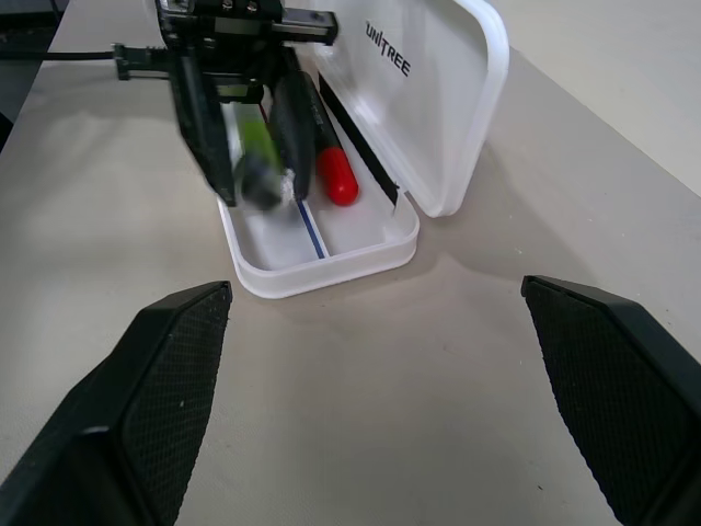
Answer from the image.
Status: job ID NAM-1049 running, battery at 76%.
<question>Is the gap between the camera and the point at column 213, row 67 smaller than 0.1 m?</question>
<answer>no</answer>
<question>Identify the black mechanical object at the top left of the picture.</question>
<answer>It is a robotic gripper reaching down into the container.</answer>
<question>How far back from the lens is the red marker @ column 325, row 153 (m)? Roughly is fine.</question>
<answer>about 0.24 m</answer>
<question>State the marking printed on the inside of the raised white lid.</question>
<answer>The word "UNITREE" in dark letters.</answer>
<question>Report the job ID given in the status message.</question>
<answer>The job ID is NAM-1049.</answer>
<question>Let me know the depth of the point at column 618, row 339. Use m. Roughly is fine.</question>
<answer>about 0.07 m</answer>
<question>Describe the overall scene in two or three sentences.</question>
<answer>An open white case with a hinged lid sits on a pale grey-beige surface, holding a black item with a red end. A black robotic gripper reaches into the case from above, near a blurry green and dark object. Two dark, textured gripper fingers show at the lower left and lower right edges of the view.</answer>
